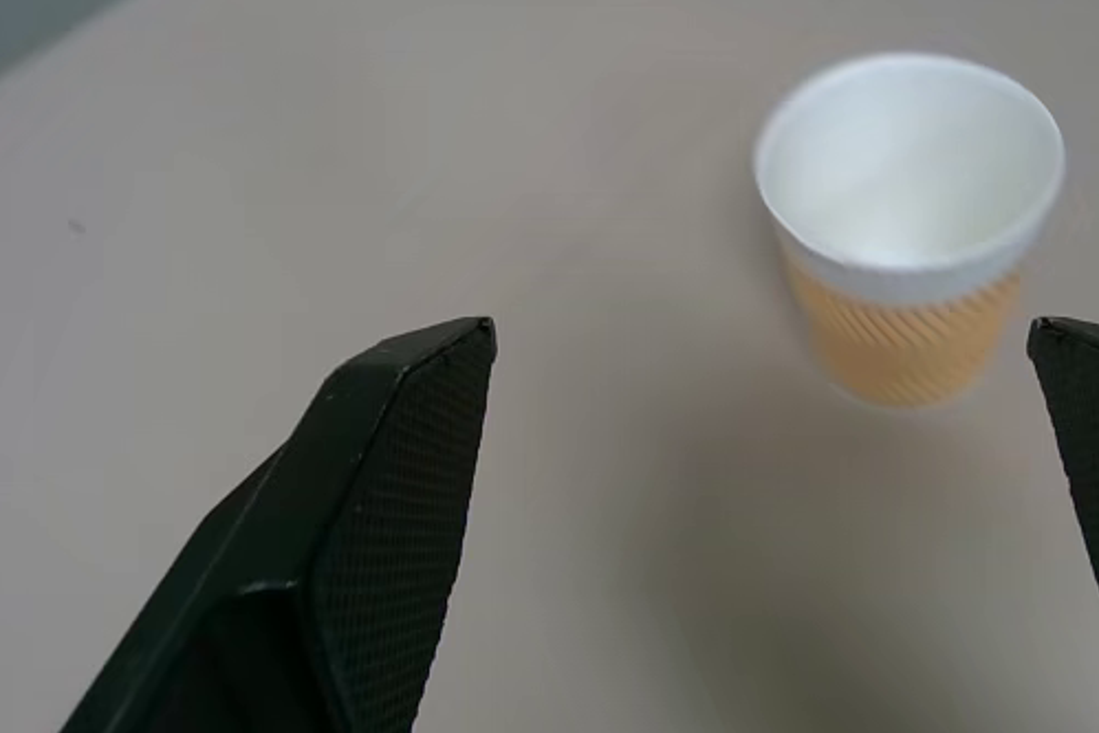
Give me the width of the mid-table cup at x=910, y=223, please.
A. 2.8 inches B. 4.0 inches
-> A
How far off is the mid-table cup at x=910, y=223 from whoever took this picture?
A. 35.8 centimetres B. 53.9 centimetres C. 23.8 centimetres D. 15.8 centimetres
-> C
